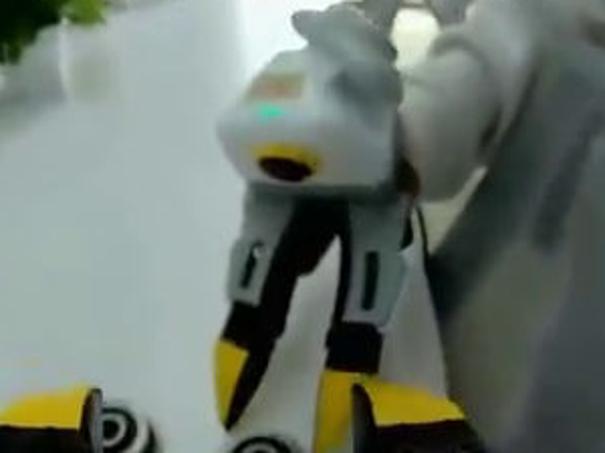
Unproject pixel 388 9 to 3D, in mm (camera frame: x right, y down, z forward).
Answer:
(236, -533, 966)

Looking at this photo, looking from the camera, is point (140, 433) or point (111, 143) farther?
point (111, 143)

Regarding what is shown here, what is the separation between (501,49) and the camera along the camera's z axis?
251 millimetres

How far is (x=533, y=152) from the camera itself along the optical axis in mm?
250

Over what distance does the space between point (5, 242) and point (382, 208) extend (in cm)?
33.5

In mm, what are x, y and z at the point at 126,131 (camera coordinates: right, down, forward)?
(-225, -122, 509)

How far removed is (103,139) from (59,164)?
6.9 cm

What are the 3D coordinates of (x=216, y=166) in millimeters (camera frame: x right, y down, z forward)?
(-87, -62, 430)

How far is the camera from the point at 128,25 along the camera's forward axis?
116.8cm

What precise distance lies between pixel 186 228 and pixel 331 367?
20.5 centimetres

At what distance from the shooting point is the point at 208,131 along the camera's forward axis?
49.6cm

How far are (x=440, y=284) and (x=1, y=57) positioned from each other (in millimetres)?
737

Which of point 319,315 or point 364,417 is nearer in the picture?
point 364,417

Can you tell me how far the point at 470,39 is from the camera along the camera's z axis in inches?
10.29

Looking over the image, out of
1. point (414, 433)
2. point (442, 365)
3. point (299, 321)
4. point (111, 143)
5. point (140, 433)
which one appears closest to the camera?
point (414, 433)

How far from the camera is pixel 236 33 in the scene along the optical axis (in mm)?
924

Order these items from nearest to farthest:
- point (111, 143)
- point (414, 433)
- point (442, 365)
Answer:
1. point (414, 433)
2. point (442, 365)
3. point (111, 143)

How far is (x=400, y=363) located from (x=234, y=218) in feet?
0.610

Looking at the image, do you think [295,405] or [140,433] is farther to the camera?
[295,405]

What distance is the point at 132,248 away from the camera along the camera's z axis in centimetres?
32.7

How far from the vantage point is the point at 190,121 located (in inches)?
20.60

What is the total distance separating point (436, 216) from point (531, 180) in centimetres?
11.4

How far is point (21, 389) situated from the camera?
0.700 feet
